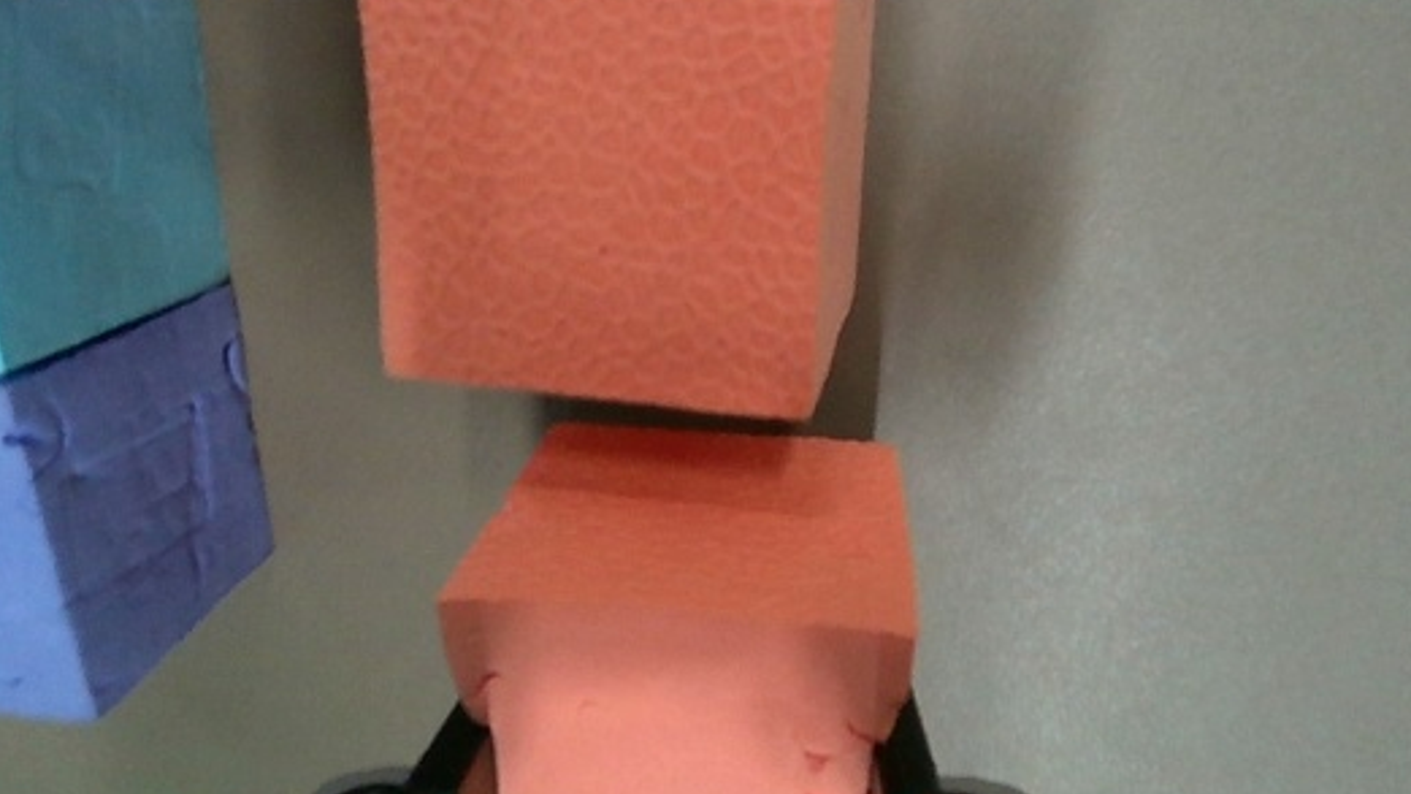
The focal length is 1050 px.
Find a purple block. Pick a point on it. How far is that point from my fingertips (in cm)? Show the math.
Where the fingertips would meet: at (692, 758), depth ≈ 16.4 cm
Purple block: at (63, 513), depth ≈ 17.0 cm
Forward = object depth - fingertip depth = 17.0 - 16.4 = 0.6 cm
Right of the fingertips ≈ -10.3 cm
Down from the fingertips ≈ -3.7 cm
Total distance = sqrt(forward^2 + right^2 + down^2) = sqrt(0.6^2 + (-10.3)^2 + (-3.7)^2) = 11.0 cm
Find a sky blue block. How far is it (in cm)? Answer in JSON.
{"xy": [17, 163], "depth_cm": 15.6}
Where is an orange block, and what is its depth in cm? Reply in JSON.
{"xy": [678, 730], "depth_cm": 12.8}
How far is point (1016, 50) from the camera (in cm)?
17.4
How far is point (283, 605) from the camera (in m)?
0.234
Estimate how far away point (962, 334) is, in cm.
19.0
